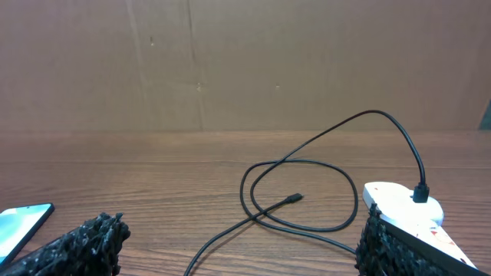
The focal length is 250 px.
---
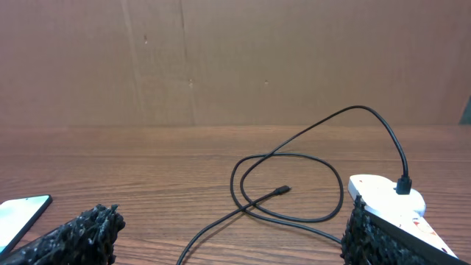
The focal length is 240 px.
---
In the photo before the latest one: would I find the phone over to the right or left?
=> left
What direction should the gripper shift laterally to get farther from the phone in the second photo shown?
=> right
